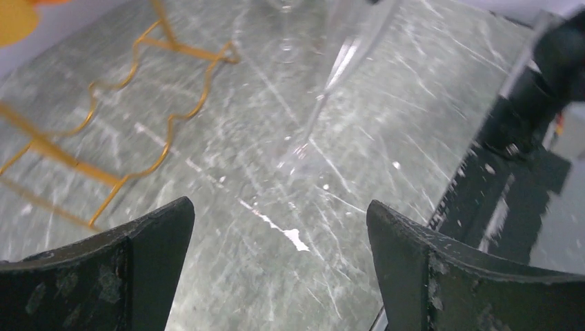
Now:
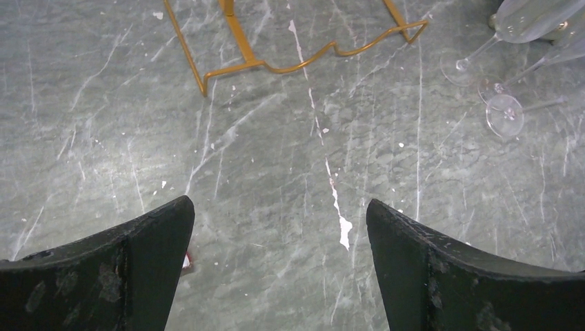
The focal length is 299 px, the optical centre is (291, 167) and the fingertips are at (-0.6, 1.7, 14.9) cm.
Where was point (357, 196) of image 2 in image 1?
[284, 204]
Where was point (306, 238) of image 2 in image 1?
[270, 271]
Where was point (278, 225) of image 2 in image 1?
[240, 281]
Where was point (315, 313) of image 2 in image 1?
[322, 322]
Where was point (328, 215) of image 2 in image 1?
[273, 238]
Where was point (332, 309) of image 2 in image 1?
[332, 306]
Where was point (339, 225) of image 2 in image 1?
[287, 238]
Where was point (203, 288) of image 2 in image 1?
out of view
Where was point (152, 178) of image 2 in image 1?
out of view
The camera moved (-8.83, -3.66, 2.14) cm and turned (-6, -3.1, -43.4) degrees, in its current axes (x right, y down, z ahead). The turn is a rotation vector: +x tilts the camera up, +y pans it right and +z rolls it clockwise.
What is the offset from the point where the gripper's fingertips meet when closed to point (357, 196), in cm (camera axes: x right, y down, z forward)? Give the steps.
Match in image 1: (284, 204)
Lens distortion: small
Without the rotation = (284, 204) rotated by (6, 3.1, 43.4) degrees = (287, 166)
Disparity in x = 287 - 357 = -70 px
Pixels from centre = 287 - 291 = -4 px
Depth = (focal length * move right - pixels from centre * move ahead) / disparity = (299 * (-8.83) - (-4) * 2.14) / (-70) = (-2640.17 - (-8.56)) / (-70) = -2631.61 / (-70) = 37.6 cm
Right of the camera = (x - centre x) * depth / focal length = (357 - 291) * 37.6 / 299 = 8.3 cm
Down from the camera = (y - centre y) * depth / focal length = (196 - 167) * 37.6 / 299 = 3.6 cm
Offset = (right, down, depth) - fingertips = (8.3, 3.6, 37.6) - (-0.6, 1.7, 14.9) = (8.9, 1.9, 22.7) cm
If I closed now, would that point be between the fingertips? no
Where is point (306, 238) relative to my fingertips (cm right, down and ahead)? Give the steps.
Match in image 1: (270, 271)
Lens distortion: small
Without the rotation = (270, 271) rotated by (6, 3.1, 43.4) degrees = (233, 204)
Disparity in x = 233 - 306 = -73 px
Pixels from centre = 233 - 291 = -58 px
Depth = (focal length * move right - pixels from centre * move ahead) / disparity = (299 * (-8.83) - (-58) * 2.14) / (-73) = (-2640.17 - (-124.12)) / (-73) = -2516.05 / (-73) = 34.5 cm
Right of the camera = (x - centre x) * depth / focal length = (306 - 291) * 34.5 / 299 = 1.7 cm
Down from the camera = (y - centre y) * depth / focal length = (238 - 167) * 34.5 / 299 = 8.2 cm
Offset = (right, down, depth) - fingertips = (1.7, 8.2, 34.5) - (-0.6, 1.7, 14.9) = (2.3, 6.5, 19.6) cm
If I closed now, would that point be between the fingertips? no
